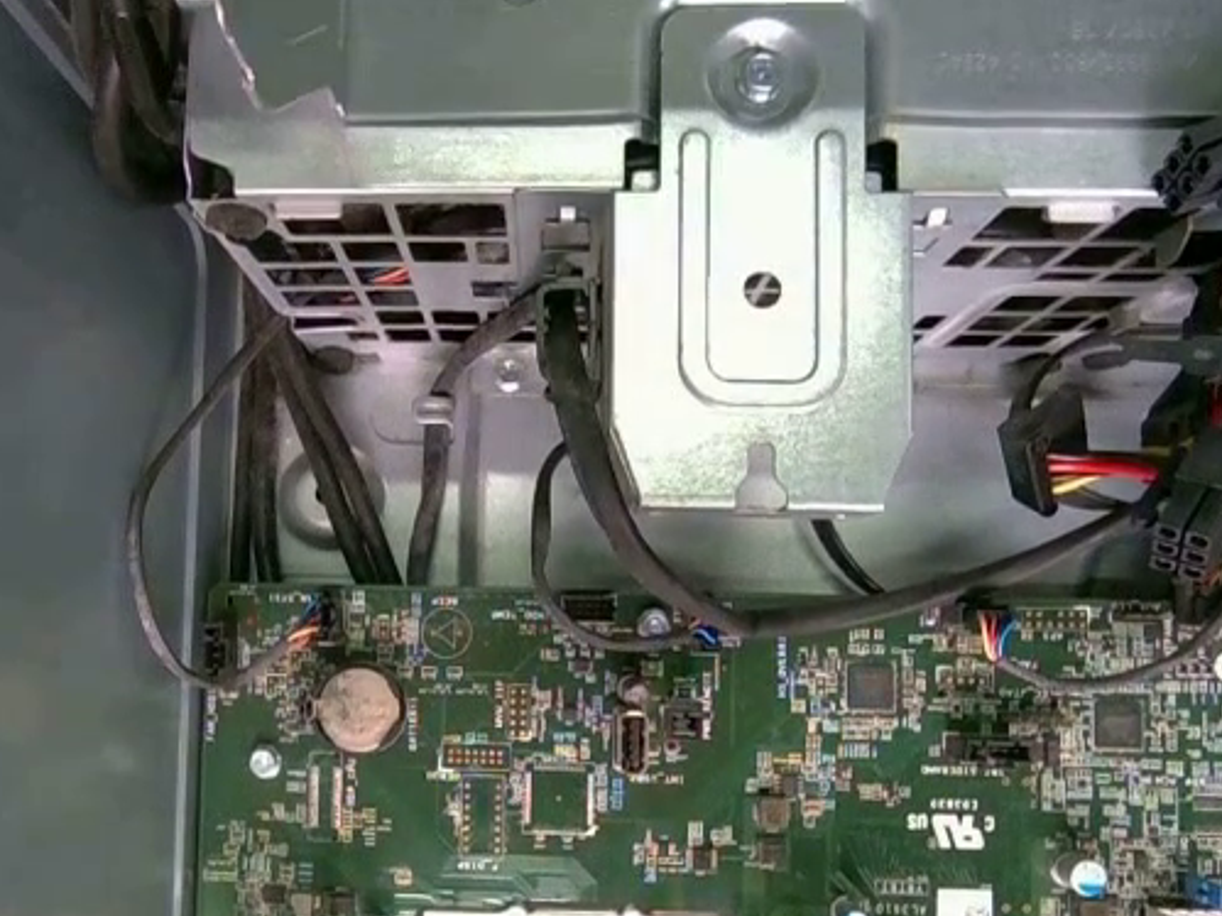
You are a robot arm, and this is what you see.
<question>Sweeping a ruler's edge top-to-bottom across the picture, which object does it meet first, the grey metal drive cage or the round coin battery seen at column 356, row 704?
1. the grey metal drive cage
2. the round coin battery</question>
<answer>1</answer>
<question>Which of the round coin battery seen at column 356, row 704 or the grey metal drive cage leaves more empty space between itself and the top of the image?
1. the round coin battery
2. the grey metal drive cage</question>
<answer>1</answer>
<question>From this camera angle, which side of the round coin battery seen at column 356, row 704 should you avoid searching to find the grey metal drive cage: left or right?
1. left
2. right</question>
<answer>1</answer>
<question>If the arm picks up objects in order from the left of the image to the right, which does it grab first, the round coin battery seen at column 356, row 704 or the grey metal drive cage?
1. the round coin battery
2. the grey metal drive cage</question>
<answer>1</answer>
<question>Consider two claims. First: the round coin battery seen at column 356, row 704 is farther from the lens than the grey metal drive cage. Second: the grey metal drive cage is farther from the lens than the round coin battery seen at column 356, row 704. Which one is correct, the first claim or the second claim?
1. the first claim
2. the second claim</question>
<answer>1</answer>
